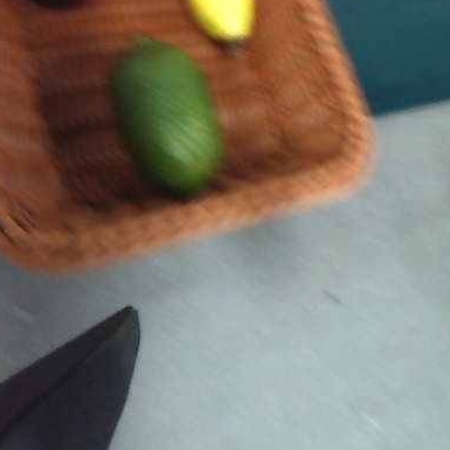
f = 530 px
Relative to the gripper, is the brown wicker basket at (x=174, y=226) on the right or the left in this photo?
Left.
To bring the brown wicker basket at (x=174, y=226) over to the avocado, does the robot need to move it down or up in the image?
Up.
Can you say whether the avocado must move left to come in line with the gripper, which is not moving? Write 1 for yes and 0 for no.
0
